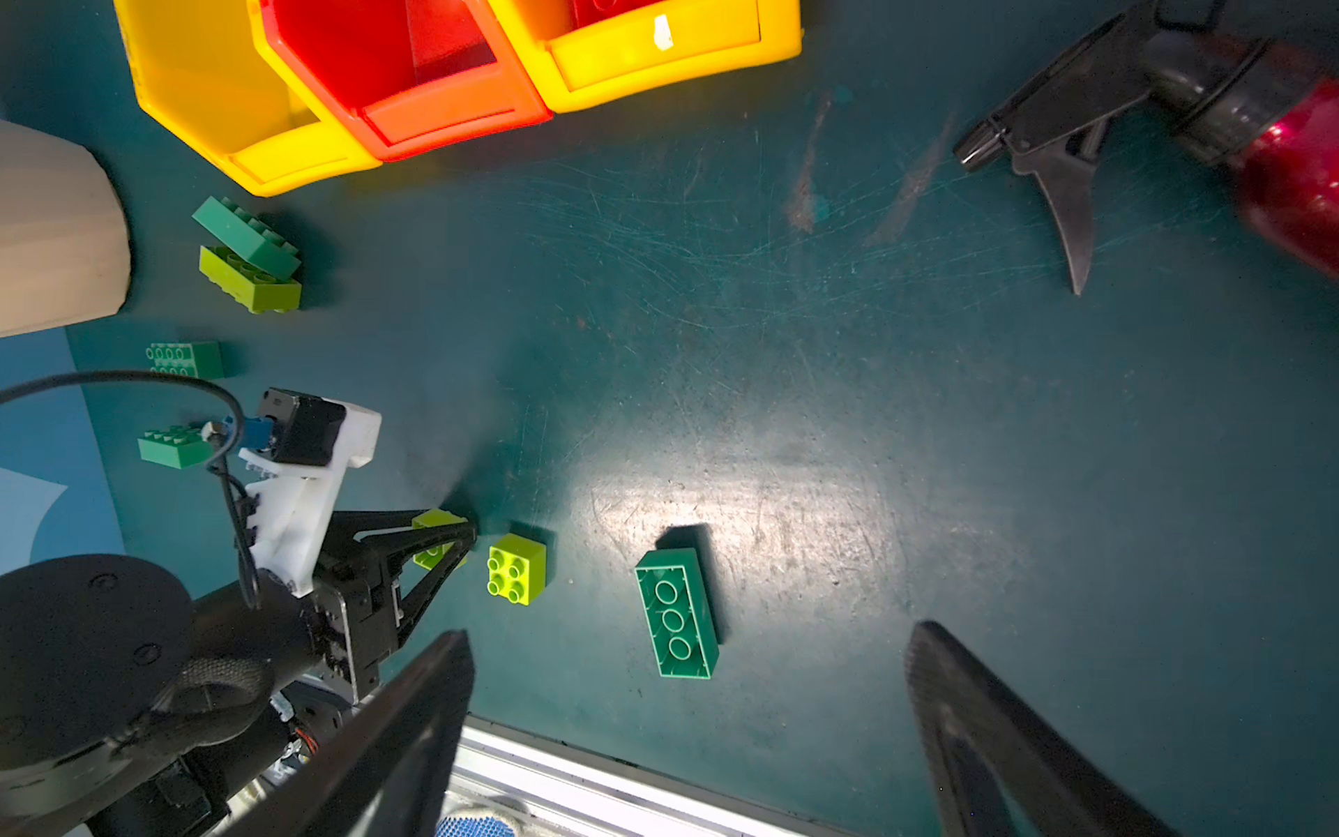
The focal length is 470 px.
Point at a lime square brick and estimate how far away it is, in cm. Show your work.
Pixel: (518, 559)
Edges: (488, 564), (545, 573)
Apparent size = sqrt((545 - 488)^2 + (573 - 564)^2) = 58 px
Actual size ≈ 3.8 cm
Distance from the camera = focal length * actual size / apparent size = 470 * 3.8 / 58 = 30.8 cm
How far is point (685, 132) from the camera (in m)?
0.238
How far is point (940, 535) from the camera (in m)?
0.226
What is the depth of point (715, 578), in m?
0.274
